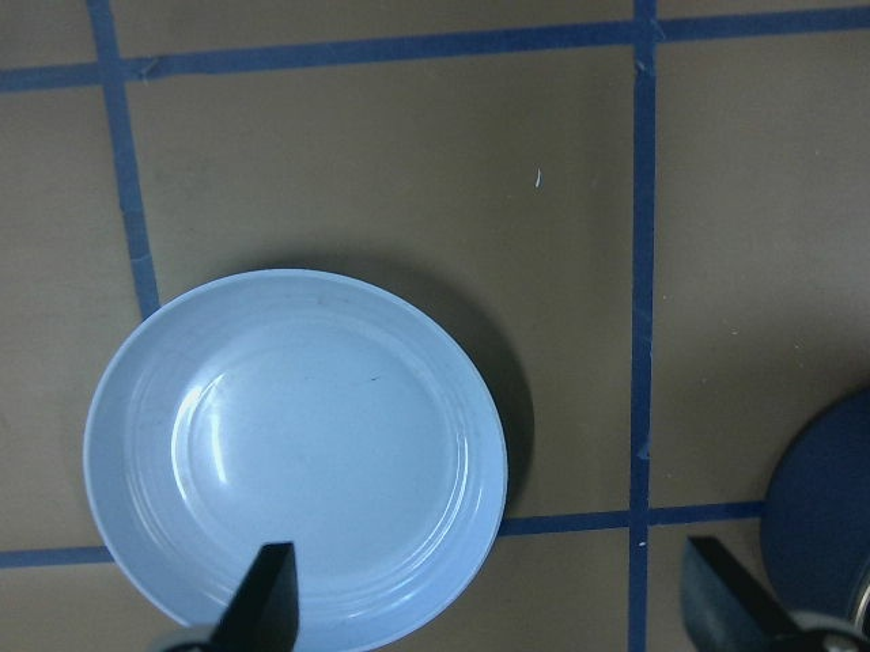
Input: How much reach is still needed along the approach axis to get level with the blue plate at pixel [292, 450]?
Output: Looks like 158 mm.
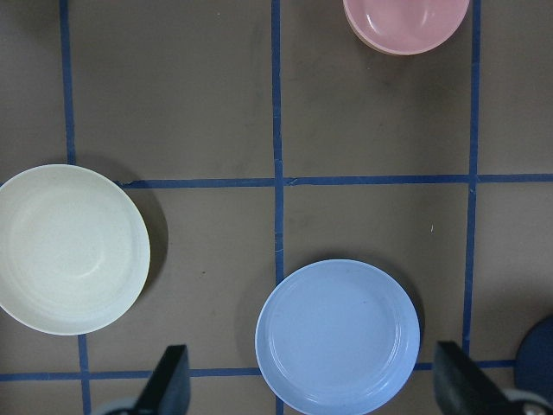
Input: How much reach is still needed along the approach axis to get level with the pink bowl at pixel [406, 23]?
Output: Looks like 335 mm.
